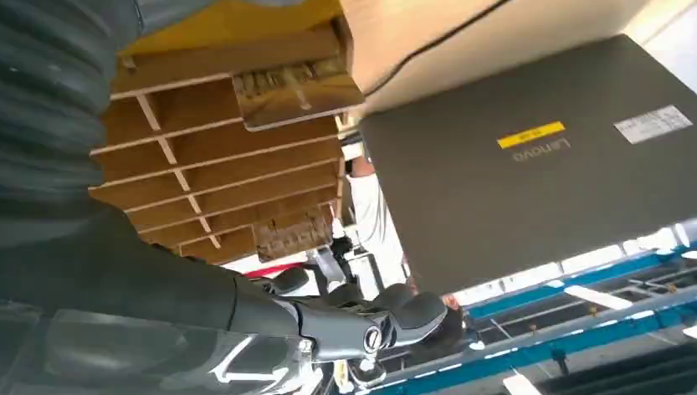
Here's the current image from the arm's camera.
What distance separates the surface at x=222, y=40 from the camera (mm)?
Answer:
178
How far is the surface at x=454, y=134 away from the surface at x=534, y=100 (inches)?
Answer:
4.2
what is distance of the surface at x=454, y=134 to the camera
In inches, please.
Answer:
17.2
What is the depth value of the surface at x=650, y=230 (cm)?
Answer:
33.2
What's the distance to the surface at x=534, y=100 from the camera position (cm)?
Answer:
43.7
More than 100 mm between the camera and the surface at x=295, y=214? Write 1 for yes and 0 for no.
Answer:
1
